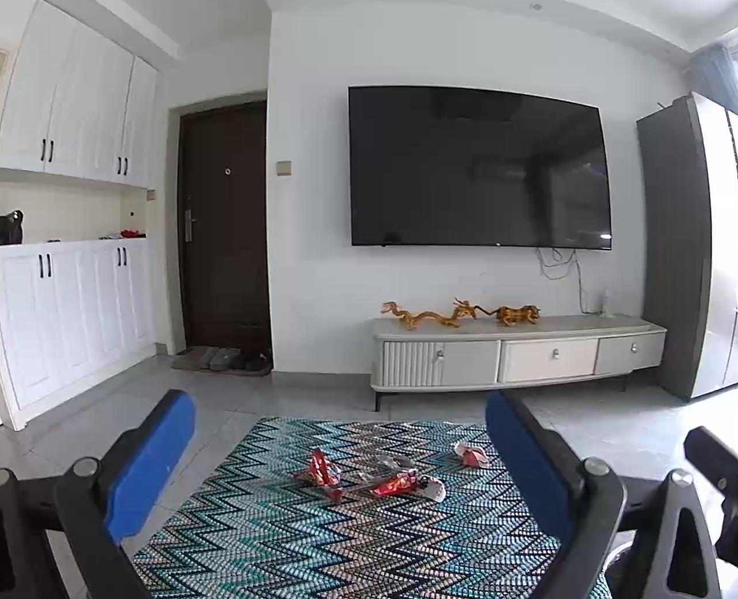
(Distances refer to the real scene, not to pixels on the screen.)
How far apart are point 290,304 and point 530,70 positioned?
2053 mm

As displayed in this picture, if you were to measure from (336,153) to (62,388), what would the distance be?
209.1 centimetres

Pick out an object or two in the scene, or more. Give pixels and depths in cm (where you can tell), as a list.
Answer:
- wall-mounted TV [479,168]: 173.8 cm
- dark door [224,229]: 252.6 cm
- white TV cabinet [514,356]: 166.1 cm
- grey fridge [705,246]
- zigzag-patterned cloth [346,564]: 34.9 cm

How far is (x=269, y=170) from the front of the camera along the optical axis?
1.865 m

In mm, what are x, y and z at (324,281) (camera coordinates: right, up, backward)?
(-244, 101, -1926)

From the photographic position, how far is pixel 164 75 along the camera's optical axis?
2.127 meters

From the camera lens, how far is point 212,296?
260.5 cm

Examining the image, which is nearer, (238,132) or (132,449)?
(132,449)

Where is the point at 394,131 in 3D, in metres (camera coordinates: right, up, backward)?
(0.144, 0.882, -1.722)

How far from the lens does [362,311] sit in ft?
6.360

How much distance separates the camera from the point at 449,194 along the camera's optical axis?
1770mm

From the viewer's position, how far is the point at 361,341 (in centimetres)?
196.7

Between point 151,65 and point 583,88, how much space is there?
3.201m

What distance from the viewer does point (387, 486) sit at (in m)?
0.478

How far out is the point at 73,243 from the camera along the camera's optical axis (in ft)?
5.015

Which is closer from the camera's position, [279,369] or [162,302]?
[279,369]

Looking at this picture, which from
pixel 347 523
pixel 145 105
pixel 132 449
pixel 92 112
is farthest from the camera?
pixel 145 105

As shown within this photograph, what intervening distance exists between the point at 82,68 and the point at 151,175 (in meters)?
1.084
